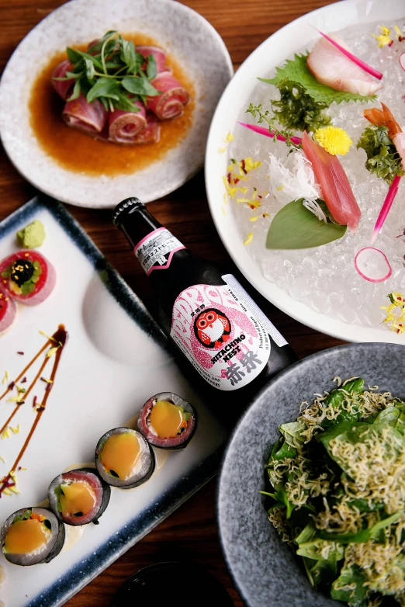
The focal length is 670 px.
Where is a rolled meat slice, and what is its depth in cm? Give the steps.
Pixel: (167, 97)
Opposite edges: (167, 71), (167, 119)
Size in the image = 119 - 71 = 48 px
Real size: about 4.1 cm
Distance = focal length * real size / size in the image = 670 * 4.1 / 48 = 57.2 cm
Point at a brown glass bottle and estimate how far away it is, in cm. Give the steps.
Pixel: (205, 314)
Opposite edges: (123, 201), (260, 387)
Size in the image = sqrt((260 - 123)^2 + (387 - 201)^2) = 231 px
Real size: about 16.8 cm
Distance = focal length * real size / size in the image = 670 * 16.8 / 231 = 48.7 cm
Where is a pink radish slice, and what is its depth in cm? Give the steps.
Pixel: (372, 265)
Opposite edges: (358, 251), (387, 279)
Size in the image = sqrt((387 - 358)^2 + (279 - 251)^2) = 40 px
Real size: about 2.9 cm
Distance = focal length * real size / size in the image = 670 * 2.9 / 40 = 48.6 cm
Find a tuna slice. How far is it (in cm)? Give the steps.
Pixel: (332, 183)
Opposite edges: (304, 130), (355, 228)
Size in the image = sqrt((355 - 304)^2 + (228 - 130)^2) = 110 px
Real size: about 8.1 cm
Distance = focal length * real size / size in the image = 670 * 8.1 / 110 = 49.3 cm
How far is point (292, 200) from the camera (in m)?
0.50
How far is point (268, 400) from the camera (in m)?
0.44
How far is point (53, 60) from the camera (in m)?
0.60
